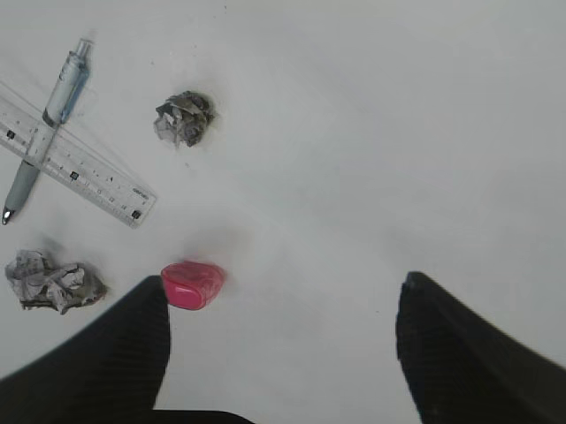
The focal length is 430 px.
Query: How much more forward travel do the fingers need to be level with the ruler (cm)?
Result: 19.1 cm
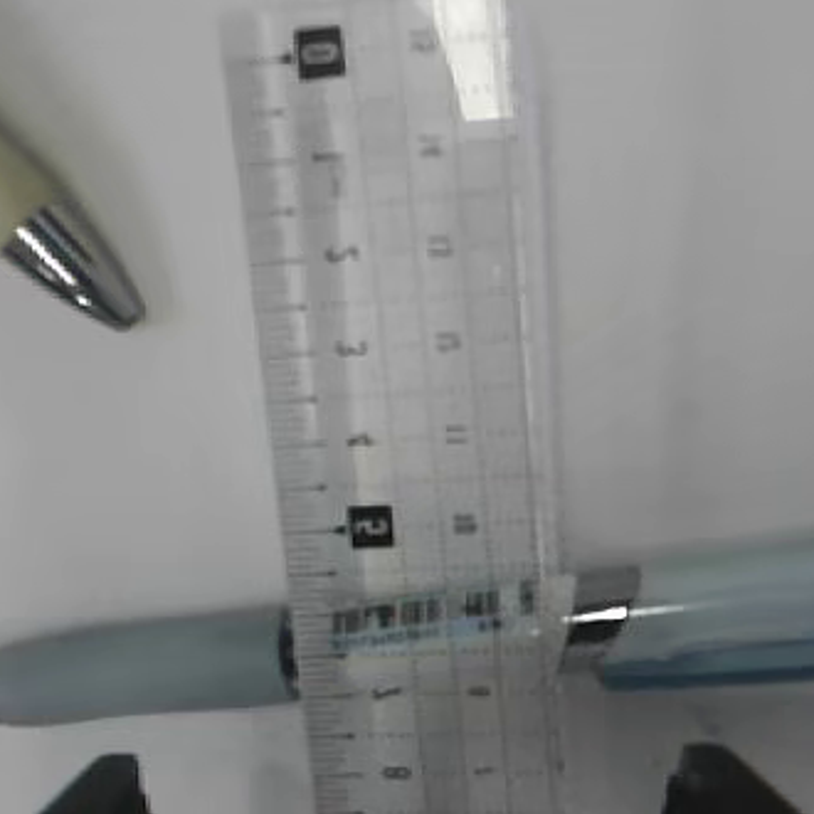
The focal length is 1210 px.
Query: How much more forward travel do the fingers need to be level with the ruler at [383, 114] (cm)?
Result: 3.5 cm
